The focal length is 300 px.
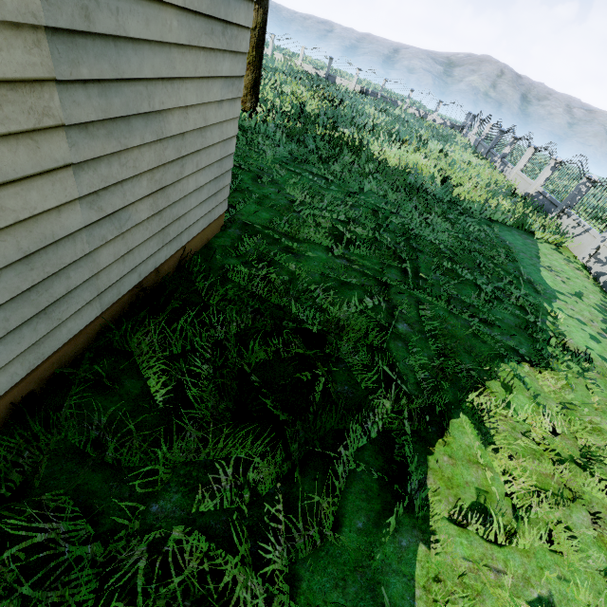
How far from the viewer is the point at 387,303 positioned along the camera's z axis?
5.40 metres

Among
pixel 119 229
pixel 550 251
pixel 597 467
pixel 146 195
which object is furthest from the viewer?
pixel 550 251

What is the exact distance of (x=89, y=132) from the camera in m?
2.19

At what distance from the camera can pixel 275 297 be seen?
4555 mm

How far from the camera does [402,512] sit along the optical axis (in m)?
2.90

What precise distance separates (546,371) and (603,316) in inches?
180

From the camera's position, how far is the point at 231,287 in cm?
452

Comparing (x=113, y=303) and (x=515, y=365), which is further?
(x=515, y=365)

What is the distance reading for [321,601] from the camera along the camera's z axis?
2.27 metres

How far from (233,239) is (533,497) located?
17.8 feet

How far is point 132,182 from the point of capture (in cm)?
282

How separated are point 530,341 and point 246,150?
8498 mm

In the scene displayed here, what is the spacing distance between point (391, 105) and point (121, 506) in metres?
38.6

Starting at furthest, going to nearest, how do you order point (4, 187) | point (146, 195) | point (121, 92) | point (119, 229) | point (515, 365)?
point (515, 365) → point (146, 195) → point (119, 229) → point (121, 92) → point (4, 187)

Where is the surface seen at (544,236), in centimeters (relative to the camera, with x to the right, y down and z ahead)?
(934, -259, 1174)

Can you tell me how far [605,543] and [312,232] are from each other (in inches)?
233

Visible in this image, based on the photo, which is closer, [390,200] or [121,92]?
[121,92]

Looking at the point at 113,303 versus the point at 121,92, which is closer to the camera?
the point at 121,92

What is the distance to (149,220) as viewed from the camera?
330cm

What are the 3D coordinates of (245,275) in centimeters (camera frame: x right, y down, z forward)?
(-89, -43, 464)

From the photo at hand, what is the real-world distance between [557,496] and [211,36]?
6219 millimetres

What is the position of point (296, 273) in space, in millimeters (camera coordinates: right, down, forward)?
(-123, -517, 5254)

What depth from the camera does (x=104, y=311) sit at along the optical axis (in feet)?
10.4
